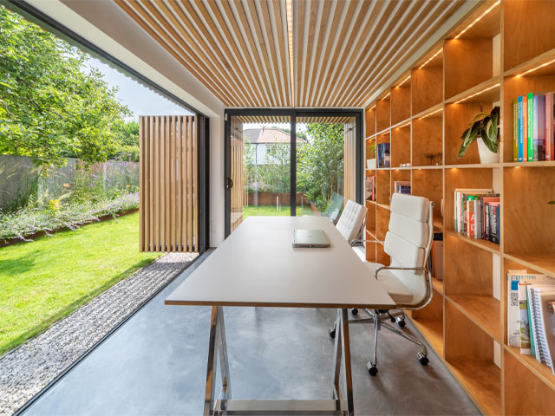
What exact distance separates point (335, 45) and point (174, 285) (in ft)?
11.0

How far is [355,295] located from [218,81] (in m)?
3.54

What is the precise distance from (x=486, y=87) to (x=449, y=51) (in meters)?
0.59

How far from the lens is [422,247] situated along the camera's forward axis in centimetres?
208

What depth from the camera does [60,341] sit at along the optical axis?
2416 mm

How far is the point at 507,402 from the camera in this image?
158 cm

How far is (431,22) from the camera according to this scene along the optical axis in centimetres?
239

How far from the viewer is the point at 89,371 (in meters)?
2.10

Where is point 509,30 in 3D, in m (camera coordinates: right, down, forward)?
(1.25, -0.96, 1.57)

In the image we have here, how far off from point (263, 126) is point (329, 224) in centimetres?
320

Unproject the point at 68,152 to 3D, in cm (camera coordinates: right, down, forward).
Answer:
(-157, -42, 219)

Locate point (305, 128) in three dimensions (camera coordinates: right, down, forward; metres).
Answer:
(0.55, -1.55, 5.69)

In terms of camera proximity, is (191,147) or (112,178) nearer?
(112,178)

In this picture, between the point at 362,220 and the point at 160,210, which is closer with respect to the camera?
the point at 362,220

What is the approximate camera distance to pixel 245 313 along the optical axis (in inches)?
119

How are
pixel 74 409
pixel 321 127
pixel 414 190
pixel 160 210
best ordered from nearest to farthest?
1. pixel 74 409
2. pixel 414 190
3. pixel 160 210
4. pixel 321 127

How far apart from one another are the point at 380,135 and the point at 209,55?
8.53 ft

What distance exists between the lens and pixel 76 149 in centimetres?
228

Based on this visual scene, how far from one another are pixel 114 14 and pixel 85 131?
2.99 ft

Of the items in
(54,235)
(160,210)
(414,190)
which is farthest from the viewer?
(160,210)

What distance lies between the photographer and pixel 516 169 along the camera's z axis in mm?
1603

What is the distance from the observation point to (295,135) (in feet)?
18.5

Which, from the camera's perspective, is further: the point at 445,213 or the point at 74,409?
the point at 445,213
